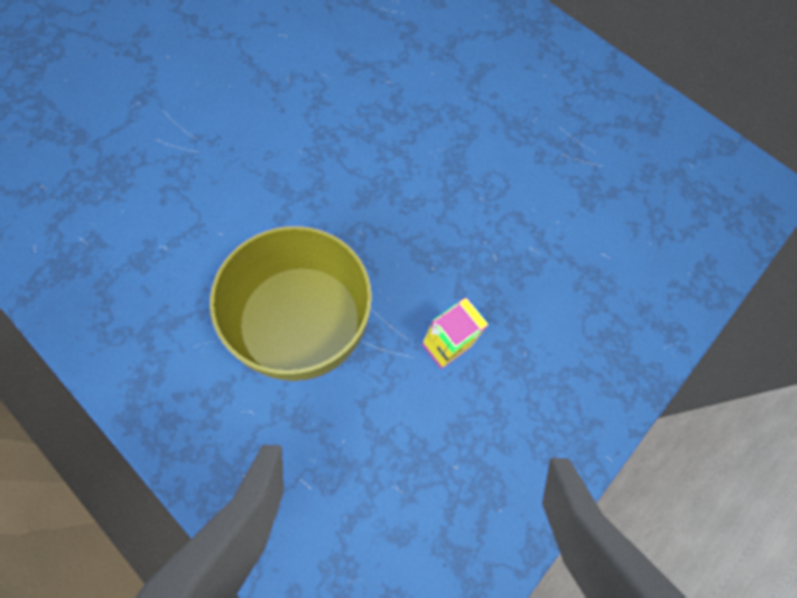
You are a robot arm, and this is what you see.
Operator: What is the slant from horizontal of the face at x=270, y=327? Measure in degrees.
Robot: 0
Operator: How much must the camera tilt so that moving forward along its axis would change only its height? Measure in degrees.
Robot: 22
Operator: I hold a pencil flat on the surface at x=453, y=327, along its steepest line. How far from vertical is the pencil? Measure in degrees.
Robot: 89
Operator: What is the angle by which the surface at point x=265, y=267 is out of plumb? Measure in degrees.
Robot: 13
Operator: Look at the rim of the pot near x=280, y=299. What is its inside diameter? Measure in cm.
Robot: 11.6
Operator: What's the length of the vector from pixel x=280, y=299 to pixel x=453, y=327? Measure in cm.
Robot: 16.1
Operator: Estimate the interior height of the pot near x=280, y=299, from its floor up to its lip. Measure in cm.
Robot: 5.9
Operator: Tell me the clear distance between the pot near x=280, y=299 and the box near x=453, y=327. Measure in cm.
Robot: 4.9
